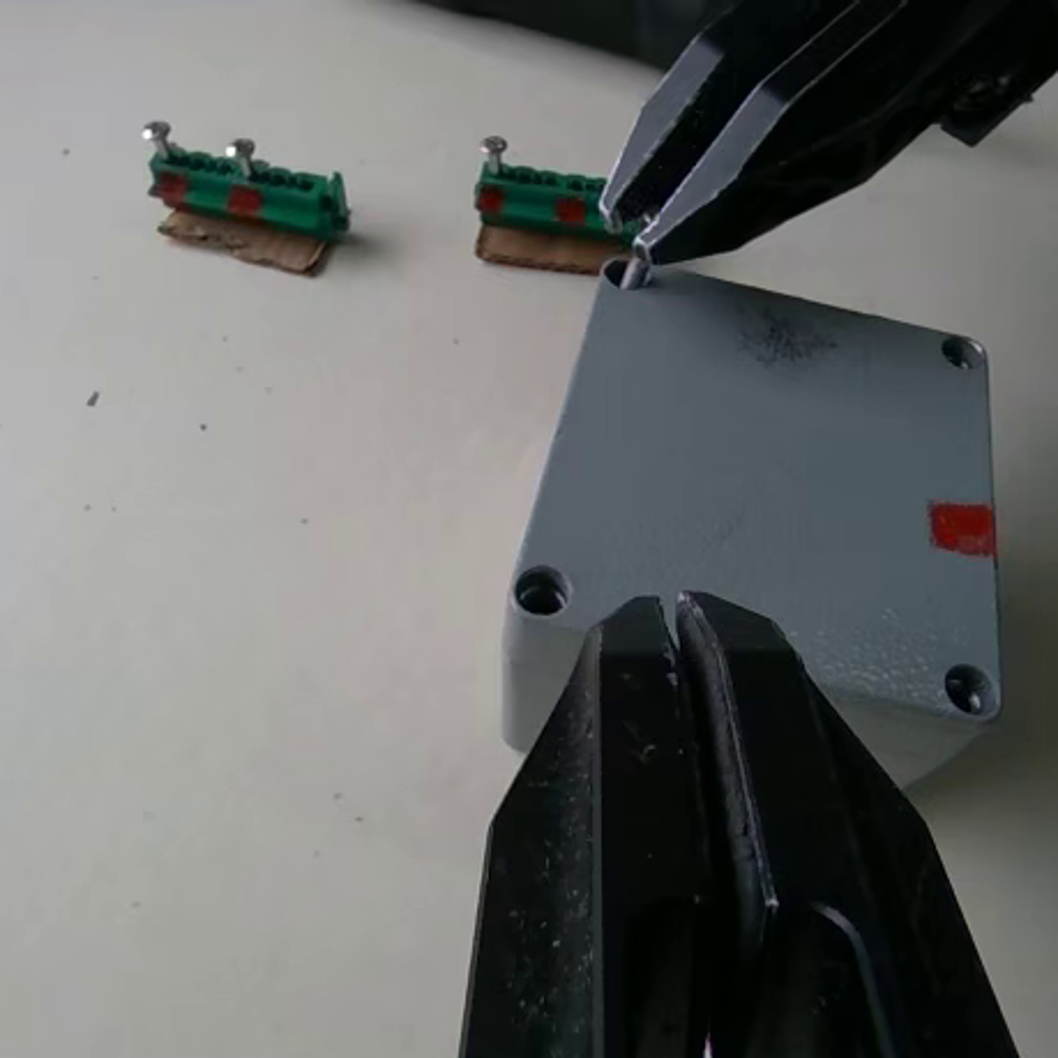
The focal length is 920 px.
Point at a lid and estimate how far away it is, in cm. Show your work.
Pixel: (768, 496)
Opposite edges: (556, 436), (994, 541)
Span in pixels = sqrt((994 - 556)^2 + (541 - 436)^2) = 450 px
Physical span ≈ 7.0 cm
Depth = focal length * physical span / span in pixels = 920 * 7.0 / 450 = 14.3 cm
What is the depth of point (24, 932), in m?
0.151
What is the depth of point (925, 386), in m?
0.157
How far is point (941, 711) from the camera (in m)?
0.127
